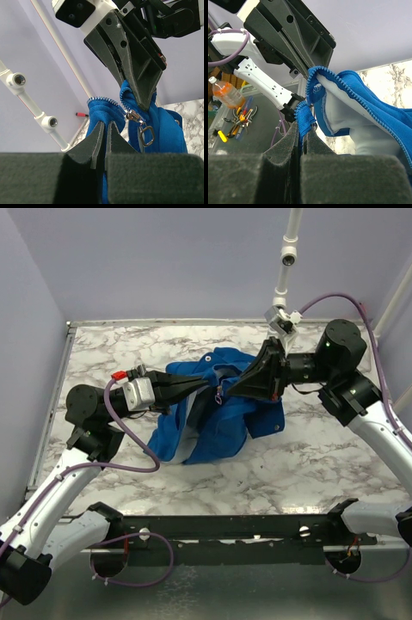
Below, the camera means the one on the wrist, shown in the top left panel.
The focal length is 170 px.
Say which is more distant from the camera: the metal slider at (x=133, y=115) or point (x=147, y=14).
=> Point (x=147, y=14).
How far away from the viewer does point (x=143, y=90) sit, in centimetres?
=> ~19.3 centimetres.
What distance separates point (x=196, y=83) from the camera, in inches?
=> ~29.3 inches.
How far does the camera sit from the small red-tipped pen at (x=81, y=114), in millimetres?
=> ~1033 millimetres.
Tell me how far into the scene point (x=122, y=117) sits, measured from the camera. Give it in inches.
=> ~6.3 inches.
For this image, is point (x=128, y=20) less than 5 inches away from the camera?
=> No.
